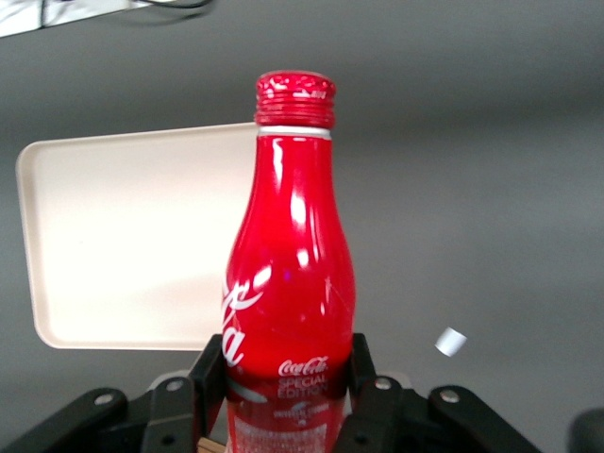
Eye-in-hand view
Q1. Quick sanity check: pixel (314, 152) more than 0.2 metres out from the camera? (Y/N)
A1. N

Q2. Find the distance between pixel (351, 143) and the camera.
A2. 0.407 metres

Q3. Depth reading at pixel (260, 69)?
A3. 0.415 metres

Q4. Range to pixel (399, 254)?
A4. 0.408 metres

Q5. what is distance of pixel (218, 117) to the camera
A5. 0.425 metres

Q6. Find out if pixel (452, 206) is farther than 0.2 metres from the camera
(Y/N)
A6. Y

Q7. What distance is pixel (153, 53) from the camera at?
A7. 0.431 metres

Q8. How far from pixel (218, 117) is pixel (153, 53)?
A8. 0.113 metres

